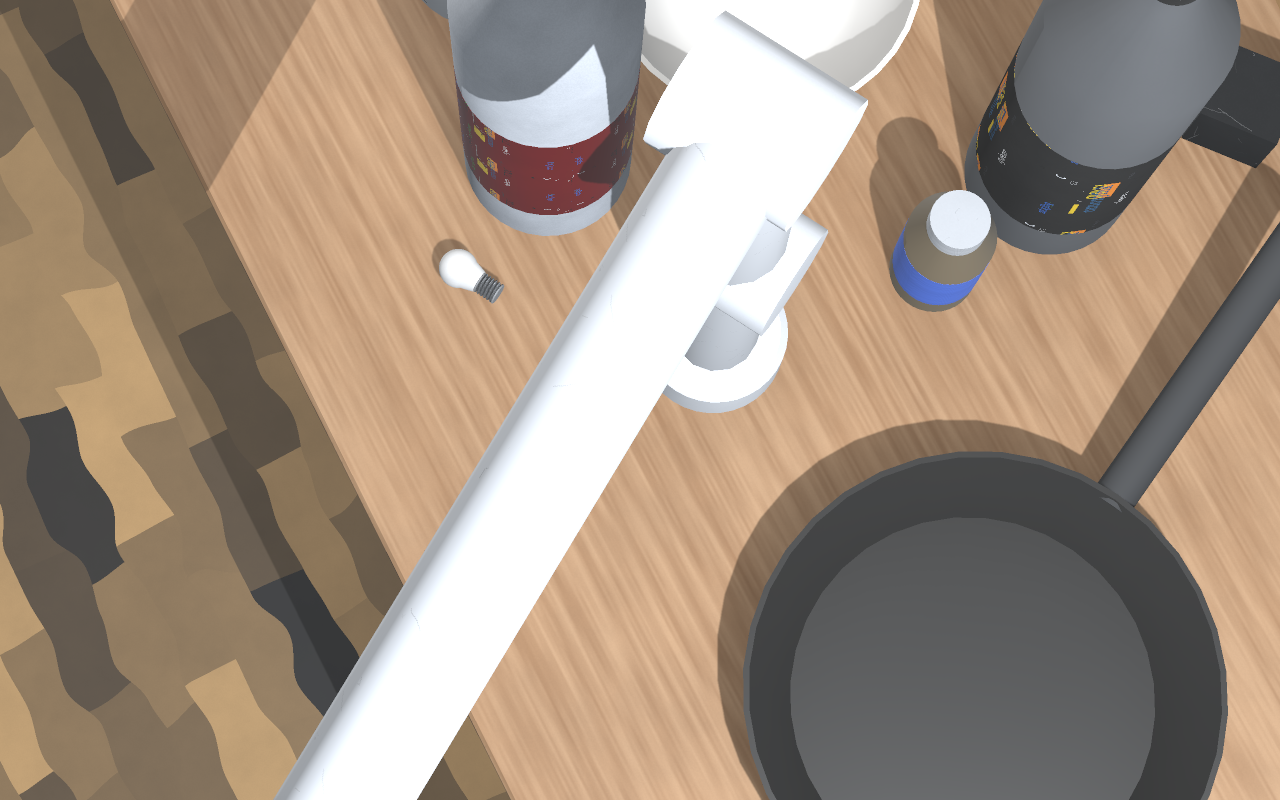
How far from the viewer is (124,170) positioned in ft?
6.990

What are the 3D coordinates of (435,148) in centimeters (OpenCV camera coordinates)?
(-10.8, -13.3, 138.6)

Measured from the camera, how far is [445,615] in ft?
3.019

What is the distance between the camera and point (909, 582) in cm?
134.2

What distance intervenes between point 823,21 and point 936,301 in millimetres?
168

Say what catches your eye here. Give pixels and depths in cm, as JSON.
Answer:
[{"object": "cube", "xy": [1242, 111], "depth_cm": 135.9}]

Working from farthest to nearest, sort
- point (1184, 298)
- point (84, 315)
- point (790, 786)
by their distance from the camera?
point (84, 315), point (1184, 298), point (790, 786)

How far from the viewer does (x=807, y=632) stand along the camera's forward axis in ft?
4.381

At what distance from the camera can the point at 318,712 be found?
6.713ft

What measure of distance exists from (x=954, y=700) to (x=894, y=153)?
0.291 m

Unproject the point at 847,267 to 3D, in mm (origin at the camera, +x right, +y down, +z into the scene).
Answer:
(109, -70, 1380)

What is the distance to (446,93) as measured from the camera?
54.82 inches

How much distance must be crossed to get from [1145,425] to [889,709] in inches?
7.58

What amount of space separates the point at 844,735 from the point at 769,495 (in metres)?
0.129

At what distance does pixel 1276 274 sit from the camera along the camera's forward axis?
1.313 metres

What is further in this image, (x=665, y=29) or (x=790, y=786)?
(x=665, y=29)

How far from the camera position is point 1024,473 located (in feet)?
4.335

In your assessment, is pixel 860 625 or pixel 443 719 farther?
pixel 860 625
